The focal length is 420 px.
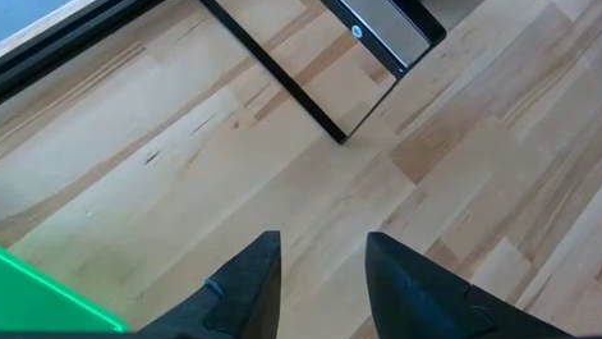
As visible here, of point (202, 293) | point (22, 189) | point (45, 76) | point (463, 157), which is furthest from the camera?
point (463, 157)

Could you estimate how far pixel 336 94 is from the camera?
0.38 metres

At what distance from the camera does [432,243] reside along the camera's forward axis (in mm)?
359

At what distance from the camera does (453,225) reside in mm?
367

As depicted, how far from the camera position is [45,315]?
0.28 meters

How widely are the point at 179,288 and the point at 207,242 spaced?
0.131ft

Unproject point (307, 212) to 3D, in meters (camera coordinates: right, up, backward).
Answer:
(0.005, -0.036, -0.344)

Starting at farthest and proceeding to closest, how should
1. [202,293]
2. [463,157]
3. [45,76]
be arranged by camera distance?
[463,157], [45,76], [202,293]

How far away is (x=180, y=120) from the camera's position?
0.34 m

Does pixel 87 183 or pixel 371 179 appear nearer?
pixel 87 183

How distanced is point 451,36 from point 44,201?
0.40 metres

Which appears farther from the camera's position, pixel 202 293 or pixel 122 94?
pixel 122 94

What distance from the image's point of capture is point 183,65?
1.172 feet

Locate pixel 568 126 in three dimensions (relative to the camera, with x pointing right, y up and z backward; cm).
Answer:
(27.3, 4.4, -42.6)

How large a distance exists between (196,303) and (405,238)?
31.0cm

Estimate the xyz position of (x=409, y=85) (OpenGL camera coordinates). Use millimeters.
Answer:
(104, 81, -401)

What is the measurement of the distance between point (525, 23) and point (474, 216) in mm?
234

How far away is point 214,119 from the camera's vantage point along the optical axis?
13.75 inches

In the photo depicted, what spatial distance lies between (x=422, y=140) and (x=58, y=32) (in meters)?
0.32

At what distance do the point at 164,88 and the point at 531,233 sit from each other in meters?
0.35

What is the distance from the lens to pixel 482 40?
1.429 ft

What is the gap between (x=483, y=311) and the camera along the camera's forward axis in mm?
65

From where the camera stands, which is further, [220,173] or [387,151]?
[387,151]
